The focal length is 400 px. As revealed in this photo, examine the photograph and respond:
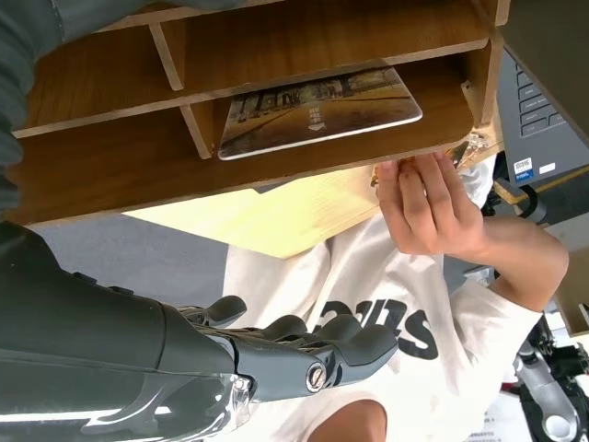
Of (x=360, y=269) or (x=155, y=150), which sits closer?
(x=155, y=150)

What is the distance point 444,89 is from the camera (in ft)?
0.511

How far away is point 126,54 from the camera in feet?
0.482

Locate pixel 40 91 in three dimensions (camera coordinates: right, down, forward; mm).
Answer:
(-95, -48, 146)

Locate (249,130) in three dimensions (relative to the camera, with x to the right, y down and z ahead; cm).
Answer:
(-1.3, -2.7, 11.8)

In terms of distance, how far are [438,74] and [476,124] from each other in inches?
1.07

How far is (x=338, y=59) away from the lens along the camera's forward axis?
133 mm

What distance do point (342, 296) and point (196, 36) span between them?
0.478 meters

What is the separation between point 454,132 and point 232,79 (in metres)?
0.083

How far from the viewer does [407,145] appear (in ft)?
0.490

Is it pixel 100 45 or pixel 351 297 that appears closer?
pixel 100 45

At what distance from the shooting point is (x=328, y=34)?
13.8 centimetres

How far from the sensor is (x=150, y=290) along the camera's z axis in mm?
2507

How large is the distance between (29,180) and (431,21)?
173 millimetres

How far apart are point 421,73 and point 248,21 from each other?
0.233ft

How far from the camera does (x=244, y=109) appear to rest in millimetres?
130

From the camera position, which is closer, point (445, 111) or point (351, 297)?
point (445, 111)

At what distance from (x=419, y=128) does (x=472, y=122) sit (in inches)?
0.76

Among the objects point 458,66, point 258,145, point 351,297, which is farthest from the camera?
point 351,297

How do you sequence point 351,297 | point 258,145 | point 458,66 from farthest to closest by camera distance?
point 351,297 → point 458,66 → point 258,145

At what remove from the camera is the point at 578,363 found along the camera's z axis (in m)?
1.520

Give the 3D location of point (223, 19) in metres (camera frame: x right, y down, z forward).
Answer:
(-0.027, -0.075, 0.147)

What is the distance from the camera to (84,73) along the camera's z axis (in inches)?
5.75
